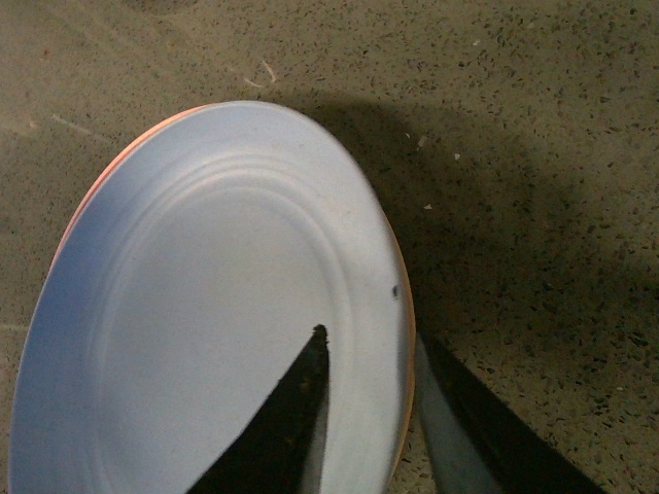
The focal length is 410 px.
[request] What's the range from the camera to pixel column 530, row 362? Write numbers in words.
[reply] one hundred forty-two millimetres
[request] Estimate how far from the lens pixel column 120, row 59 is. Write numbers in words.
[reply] three hundred six millimetres
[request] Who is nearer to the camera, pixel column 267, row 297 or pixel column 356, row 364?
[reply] pixel column 356, row 364
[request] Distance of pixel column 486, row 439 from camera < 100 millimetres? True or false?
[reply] true
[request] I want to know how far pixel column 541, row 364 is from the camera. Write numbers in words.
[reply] one hundred forty millimetres
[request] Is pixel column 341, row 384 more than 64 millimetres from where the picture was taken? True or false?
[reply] true
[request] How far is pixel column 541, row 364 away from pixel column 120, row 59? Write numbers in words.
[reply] three hundred thirty-eight millimetres
